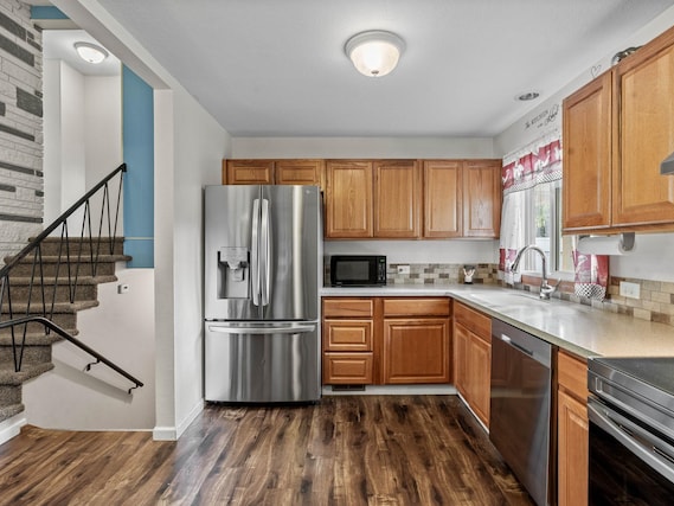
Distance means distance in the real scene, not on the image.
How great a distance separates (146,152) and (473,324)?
290cm

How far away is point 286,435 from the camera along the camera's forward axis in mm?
2727

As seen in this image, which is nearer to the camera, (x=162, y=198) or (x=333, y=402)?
(x=162, y=198)

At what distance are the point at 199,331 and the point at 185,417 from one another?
643mm

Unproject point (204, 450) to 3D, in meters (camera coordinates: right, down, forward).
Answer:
(-0.84, 1.26, 2.53)

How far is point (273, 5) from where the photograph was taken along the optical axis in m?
1.83

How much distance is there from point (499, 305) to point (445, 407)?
1140 millimetres

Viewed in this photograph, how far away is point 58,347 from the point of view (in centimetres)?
366

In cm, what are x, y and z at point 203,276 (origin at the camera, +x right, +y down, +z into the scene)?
(-109, 19, 323)

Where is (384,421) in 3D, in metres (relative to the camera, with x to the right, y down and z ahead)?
(0.36, 1.26, 2.91)

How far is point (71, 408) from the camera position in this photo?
375 cm

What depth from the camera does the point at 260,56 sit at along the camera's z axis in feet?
7.66

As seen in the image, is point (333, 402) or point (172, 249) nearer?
point (172, 249)

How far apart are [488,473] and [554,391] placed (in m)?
0.84

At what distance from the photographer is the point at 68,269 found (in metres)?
3.11

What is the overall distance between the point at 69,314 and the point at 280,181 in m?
1.99

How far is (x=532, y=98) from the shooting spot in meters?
2.93

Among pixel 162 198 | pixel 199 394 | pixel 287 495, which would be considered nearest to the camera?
pixel 287 495

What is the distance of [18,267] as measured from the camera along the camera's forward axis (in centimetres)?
311

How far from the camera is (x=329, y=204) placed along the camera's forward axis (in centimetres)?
374

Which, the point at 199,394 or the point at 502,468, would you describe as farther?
the point at 199,394

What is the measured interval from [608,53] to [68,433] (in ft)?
14.0

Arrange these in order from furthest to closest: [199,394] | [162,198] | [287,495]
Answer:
[199,394] → [162,198] → [287,495]
